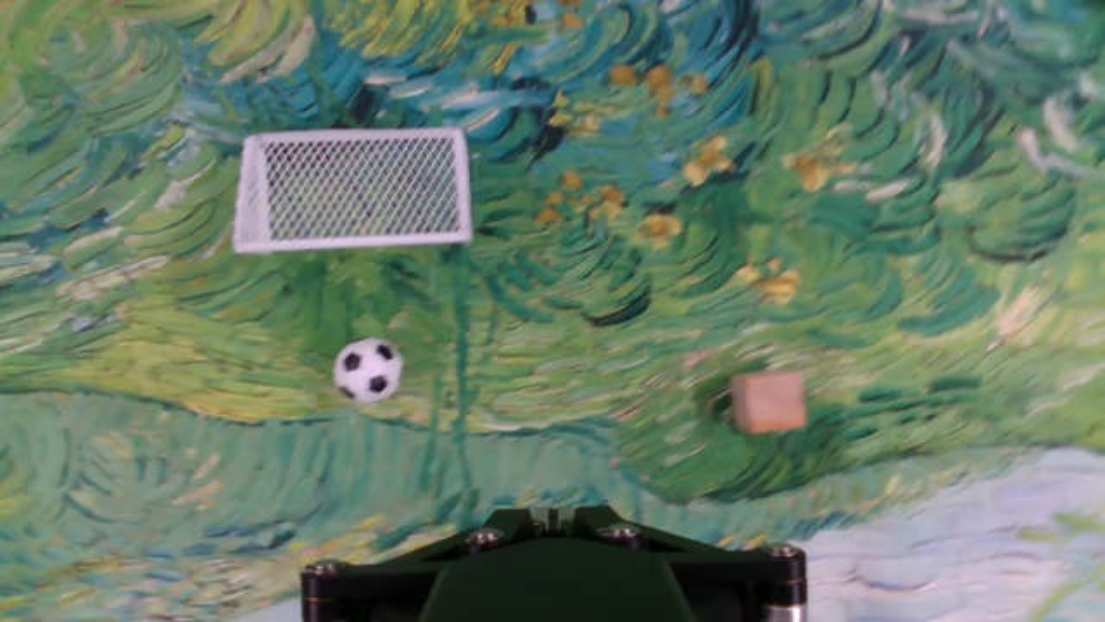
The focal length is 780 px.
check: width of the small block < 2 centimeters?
no
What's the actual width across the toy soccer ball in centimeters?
Around 3.5 centimeters, I'd say.
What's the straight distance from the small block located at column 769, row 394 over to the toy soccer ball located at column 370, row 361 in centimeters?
Close to 21.7 centimeters.
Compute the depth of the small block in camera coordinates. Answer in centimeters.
The camera is 43.1 centimeters from the small block.
